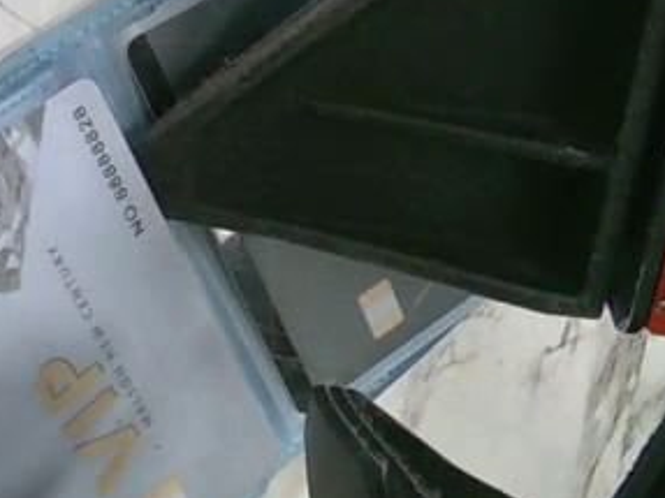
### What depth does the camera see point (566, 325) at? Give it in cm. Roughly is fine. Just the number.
30

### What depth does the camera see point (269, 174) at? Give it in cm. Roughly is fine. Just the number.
17

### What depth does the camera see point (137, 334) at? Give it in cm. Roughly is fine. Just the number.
17

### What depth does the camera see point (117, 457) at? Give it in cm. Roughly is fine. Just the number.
17

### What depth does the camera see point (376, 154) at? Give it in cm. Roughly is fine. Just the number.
16

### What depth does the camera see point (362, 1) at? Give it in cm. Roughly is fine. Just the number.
15

